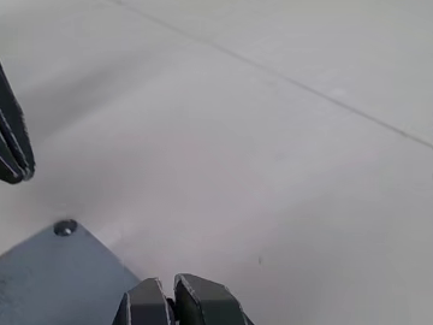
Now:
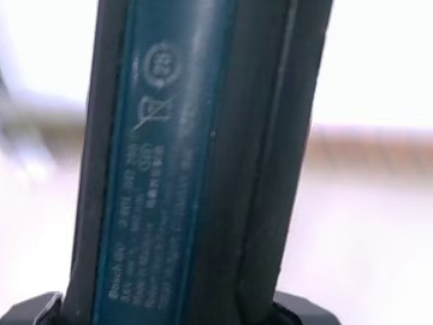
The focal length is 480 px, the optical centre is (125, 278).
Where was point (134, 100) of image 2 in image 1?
moved
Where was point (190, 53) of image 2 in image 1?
moved
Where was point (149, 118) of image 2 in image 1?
moved
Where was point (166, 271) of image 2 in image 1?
moved
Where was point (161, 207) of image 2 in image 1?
moved
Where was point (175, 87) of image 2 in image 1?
moved
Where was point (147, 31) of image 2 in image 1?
moved
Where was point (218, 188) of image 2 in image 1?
moved
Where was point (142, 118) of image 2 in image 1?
moved
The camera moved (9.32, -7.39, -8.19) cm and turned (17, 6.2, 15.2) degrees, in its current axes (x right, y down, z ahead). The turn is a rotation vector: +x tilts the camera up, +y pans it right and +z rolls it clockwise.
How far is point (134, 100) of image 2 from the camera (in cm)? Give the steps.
Match in image 1: it moved, so can't triangulate
Depth by eye ≈ 6.4 cm
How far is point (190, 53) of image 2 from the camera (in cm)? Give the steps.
Match in image 1: it moved, so can't triangulate
Depth by eye ≈ 6.1 cm
